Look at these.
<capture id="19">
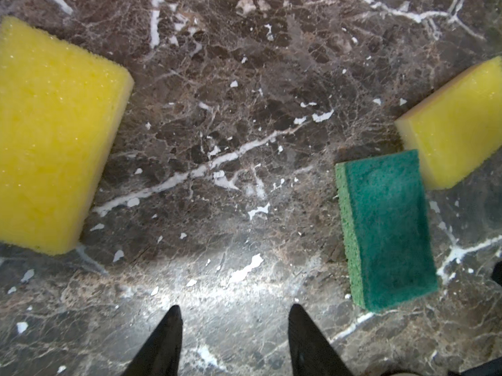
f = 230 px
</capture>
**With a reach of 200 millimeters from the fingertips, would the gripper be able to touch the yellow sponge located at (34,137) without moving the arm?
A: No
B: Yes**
B

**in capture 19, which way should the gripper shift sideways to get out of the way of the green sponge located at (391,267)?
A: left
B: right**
A

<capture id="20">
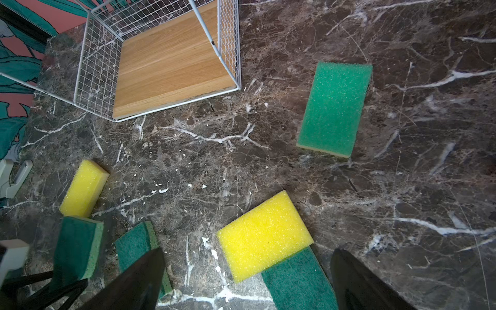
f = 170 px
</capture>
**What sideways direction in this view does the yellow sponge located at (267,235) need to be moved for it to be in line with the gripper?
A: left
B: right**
A

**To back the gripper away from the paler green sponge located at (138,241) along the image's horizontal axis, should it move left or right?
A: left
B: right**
B

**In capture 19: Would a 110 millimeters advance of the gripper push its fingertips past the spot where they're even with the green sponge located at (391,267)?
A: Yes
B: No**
A

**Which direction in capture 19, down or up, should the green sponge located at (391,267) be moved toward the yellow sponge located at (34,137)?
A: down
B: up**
B

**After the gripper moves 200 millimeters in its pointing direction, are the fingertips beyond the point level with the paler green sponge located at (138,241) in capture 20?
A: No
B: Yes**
B

